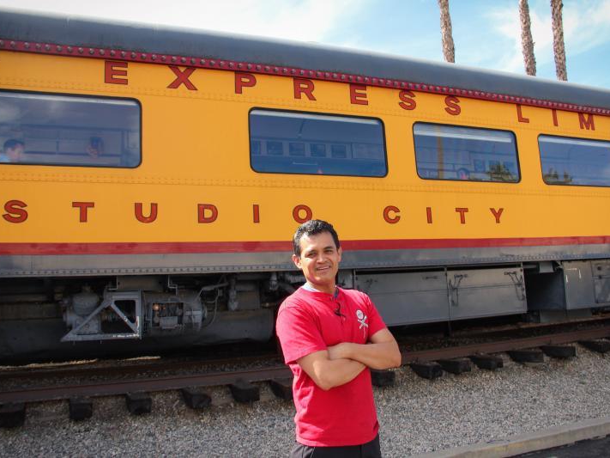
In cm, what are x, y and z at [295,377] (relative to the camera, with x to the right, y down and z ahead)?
(-4, 62, 203)

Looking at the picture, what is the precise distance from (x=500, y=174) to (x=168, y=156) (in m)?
3.89

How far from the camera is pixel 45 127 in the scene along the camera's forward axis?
418 cm

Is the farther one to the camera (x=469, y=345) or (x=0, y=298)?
(x=469, y=345)

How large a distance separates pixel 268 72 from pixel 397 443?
3541 millimetres

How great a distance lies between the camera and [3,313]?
4441mm

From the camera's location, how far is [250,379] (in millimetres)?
4654

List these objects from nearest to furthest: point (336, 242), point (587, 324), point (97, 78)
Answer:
point (336, 242) → point (97, 78) → point (587, 324)

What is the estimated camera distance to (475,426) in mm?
4030

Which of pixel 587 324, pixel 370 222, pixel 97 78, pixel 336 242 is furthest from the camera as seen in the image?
pixel 587 324

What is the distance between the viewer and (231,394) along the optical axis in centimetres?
452

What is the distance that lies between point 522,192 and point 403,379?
2.72 m

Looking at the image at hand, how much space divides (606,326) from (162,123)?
6599 mm

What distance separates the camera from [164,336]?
4.90 m

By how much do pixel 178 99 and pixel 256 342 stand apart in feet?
11.2

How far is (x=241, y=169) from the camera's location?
15.4ft

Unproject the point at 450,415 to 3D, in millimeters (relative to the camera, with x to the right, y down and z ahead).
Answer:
(1286, 1642, 4311)

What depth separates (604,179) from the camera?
6.61 metres

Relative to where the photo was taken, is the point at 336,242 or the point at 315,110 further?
the point at 315,110

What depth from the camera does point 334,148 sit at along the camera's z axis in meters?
5.10

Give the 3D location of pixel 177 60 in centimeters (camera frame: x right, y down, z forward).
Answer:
(-120, -157, 456)

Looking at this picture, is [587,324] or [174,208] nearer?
[174,208]

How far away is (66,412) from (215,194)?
2.22 meters
